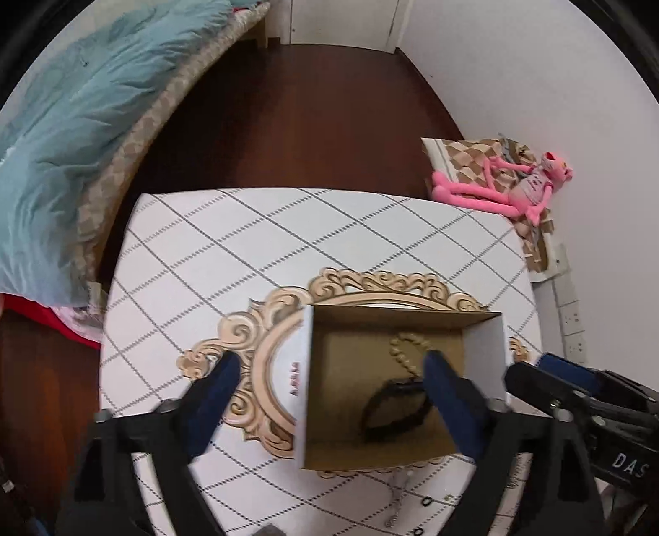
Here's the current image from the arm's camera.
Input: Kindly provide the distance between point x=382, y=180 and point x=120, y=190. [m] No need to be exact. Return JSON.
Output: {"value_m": 0.85}
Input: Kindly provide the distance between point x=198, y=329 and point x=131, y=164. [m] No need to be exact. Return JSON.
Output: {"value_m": 0.40}
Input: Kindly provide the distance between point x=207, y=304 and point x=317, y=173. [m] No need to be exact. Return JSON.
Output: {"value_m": 0.78}
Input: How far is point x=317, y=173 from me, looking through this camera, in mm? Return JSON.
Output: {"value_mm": 911}
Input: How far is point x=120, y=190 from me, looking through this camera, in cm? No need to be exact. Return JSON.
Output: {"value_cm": 36}
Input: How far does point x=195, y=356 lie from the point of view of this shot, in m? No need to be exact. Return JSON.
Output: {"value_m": 0.22}
